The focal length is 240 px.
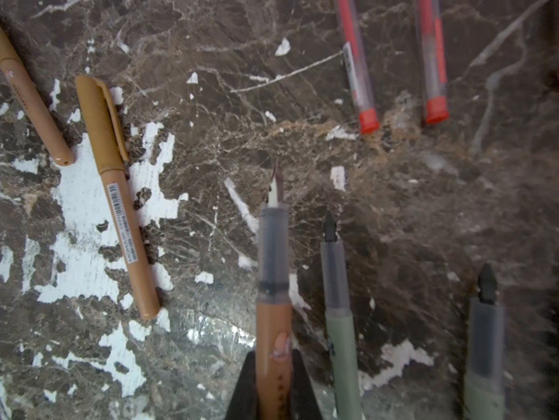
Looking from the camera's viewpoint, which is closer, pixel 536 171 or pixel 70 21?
pixel 536 171

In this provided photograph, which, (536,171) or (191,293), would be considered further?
(191,293)

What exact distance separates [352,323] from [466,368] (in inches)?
1.87

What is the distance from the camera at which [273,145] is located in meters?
0.12

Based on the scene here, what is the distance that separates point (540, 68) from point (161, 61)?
0.594ft

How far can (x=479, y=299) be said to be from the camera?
97 millimetres

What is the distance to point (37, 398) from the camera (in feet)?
0.49

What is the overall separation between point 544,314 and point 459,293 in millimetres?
30

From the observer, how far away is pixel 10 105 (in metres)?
0.16

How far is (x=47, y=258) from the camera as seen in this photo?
0.15 meters

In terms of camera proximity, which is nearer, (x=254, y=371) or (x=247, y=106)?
(x=254, y=371)

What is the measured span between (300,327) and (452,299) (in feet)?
0.22

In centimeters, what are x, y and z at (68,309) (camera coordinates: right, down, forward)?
(-13.8, 6.1, 14.6)

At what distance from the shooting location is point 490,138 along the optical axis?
0.10 meters

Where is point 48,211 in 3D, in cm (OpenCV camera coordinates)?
(-15.6, 0.1, 15.1)

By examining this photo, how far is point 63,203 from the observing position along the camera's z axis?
0.15 metres

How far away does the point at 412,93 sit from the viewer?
0.11m

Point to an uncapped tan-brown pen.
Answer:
[272,255]
